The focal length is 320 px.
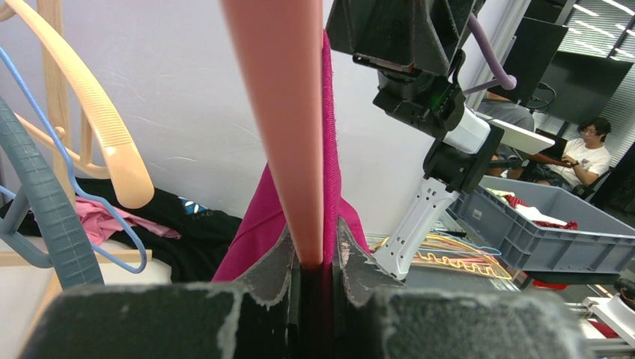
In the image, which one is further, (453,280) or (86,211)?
(453,280)

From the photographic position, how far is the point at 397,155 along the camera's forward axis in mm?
871

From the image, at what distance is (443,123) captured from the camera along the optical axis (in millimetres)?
349

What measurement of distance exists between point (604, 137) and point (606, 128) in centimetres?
9.3

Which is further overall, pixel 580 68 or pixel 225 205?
pixel 580 68

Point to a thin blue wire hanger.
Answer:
[103, 202]

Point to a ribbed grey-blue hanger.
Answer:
(46, 217)

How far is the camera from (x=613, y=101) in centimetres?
341.2

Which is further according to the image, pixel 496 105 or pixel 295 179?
pixel 496 105

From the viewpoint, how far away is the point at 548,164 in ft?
10.878

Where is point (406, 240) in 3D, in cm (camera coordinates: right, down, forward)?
(15.4, 10.9, 59.1)

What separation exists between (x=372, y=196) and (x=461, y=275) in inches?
13.37

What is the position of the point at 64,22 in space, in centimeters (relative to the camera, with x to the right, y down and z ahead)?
(-46.2, -28.5, 57.4)

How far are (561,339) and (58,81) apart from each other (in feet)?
1.996

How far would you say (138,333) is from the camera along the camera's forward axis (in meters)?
0.031

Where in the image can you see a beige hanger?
(101, 123)

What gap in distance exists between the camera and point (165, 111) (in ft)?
2.252

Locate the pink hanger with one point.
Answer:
(288, 112)

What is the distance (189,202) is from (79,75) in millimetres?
561

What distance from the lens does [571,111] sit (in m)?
3.655

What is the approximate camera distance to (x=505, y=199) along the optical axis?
120.7 cm
